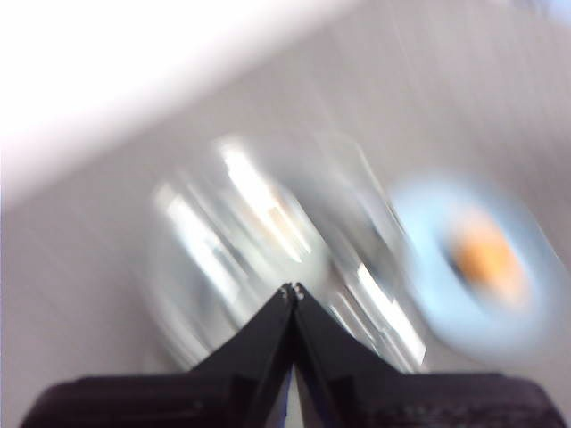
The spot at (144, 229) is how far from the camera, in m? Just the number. 0.618
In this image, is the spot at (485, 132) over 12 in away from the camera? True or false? true
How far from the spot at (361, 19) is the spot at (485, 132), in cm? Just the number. 42.7
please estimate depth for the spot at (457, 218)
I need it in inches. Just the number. 21.9
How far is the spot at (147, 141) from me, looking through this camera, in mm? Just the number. 746
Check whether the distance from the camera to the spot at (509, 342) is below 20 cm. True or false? false
